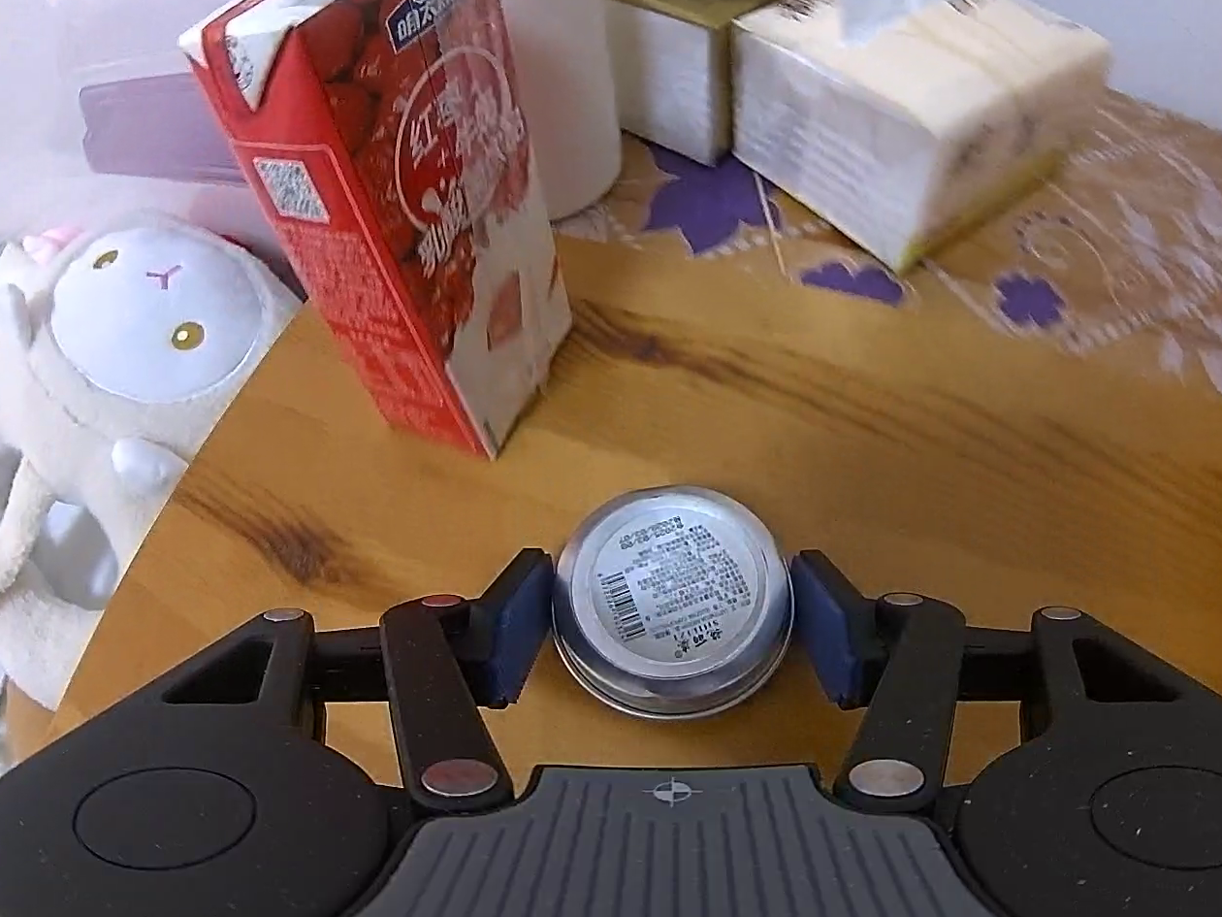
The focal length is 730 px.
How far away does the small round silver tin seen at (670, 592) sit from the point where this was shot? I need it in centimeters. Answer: 13.2 centimeters
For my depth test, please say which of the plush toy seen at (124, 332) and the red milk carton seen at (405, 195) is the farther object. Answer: The plush toy
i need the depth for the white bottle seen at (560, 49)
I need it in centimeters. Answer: 19.9 centimeters
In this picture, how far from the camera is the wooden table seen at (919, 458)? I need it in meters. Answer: 0.189 meters
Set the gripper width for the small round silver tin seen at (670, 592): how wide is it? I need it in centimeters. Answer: 4.5 centimeters
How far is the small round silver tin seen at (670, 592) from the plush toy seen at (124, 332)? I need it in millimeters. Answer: 340 millimeters
